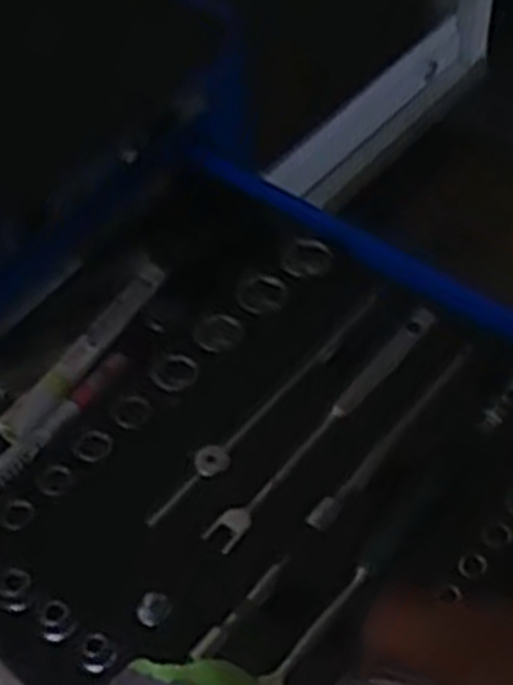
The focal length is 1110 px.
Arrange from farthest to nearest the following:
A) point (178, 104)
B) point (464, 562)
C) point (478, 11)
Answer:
1. point (478, 11)
2. point (178, 104)
3. point (464, 562)

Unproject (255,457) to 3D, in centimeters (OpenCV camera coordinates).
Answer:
(0.0, 5.9, 56.7)

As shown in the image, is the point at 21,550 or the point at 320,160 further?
the point at 320,160

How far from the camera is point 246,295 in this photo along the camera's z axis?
630 millimetres

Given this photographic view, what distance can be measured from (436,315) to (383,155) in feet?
5.84

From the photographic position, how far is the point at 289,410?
58.3cm

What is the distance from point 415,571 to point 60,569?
0.17 metres

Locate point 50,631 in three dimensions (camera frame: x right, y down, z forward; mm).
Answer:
(-92, 129, 492)

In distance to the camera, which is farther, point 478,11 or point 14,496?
point 478,11

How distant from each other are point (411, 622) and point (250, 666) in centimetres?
18.1

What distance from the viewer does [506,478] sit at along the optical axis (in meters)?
0.53

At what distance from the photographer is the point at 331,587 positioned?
0.51 m

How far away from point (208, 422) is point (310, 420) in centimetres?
5.3

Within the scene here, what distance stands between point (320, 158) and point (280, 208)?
1649mm

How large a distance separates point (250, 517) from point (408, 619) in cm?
21.4

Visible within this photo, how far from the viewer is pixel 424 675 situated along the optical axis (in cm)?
30.7

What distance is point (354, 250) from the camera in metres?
0.64

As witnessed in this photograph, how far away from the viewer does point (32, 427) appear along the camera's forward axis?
566mm

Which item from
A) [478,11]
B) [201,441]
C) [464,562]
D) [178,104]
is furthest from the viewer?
[478,11]

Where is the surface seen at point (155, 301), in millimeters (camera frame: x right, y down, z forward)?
(-56, -22, 623)

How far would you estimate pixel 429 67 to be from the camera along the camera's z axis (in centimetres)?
218.0

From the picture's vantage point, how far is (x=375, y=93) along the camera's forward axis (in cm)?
218.2

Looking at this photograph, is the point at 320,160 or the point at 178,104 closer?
the point at 178,104
